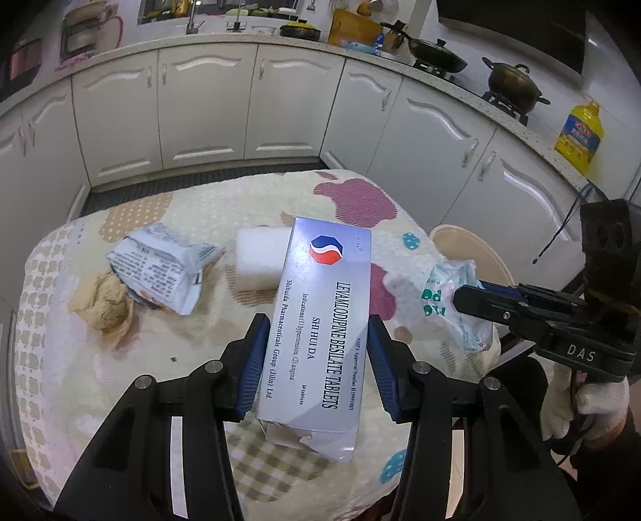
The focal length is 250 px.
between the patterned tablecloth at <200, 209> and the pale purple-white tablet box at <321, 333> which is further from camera The patterned tablecloth
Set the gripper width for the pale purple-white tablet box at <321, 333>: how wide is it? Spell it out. Four centimetres
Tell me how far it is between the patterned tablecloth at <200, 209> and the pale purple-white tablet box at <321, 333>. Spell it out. Twenty-five centimetres
